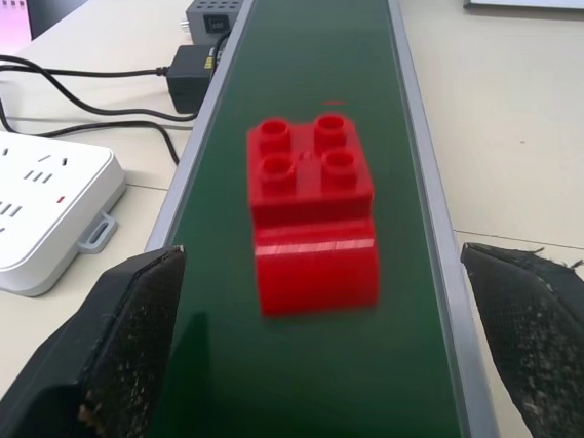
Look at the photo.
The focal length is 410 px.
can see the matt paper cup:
N.
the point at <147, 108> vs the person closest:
Not in frame.
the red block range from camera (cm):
11.1
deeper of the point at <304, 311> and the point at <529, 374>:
point at <304, 311>
